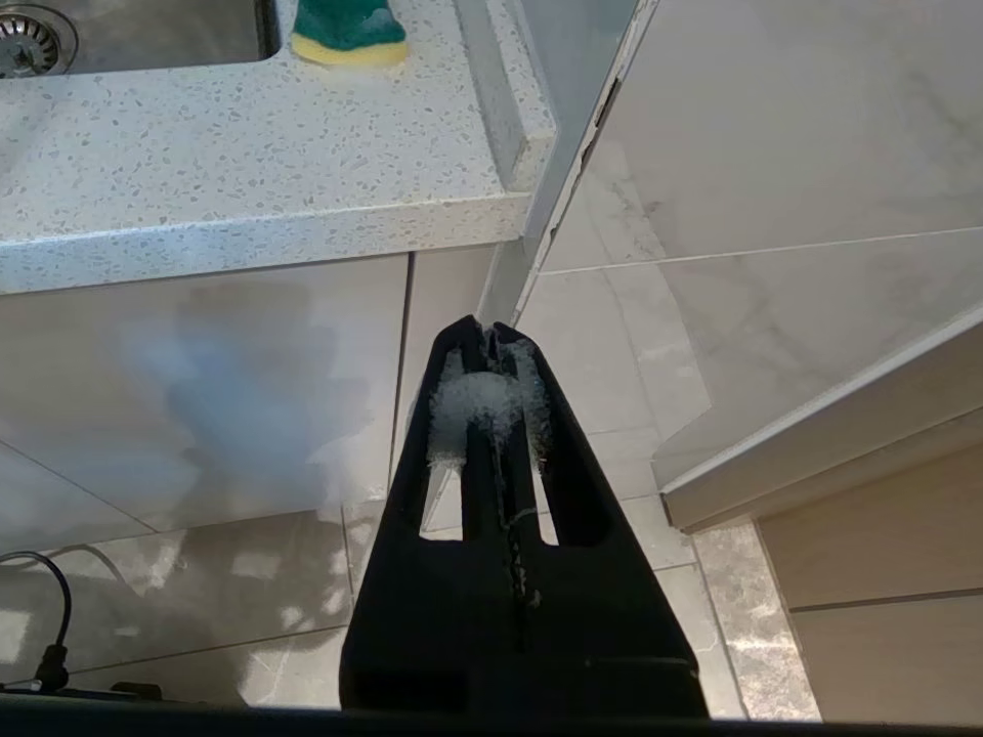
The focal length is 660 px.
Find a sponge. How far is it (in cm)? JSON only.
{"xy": [349, 34], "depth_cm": 31.3}
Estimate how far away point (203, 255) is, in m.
0.30
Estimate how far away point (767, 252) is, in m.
0.36
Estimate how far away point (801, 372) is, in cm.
56.0
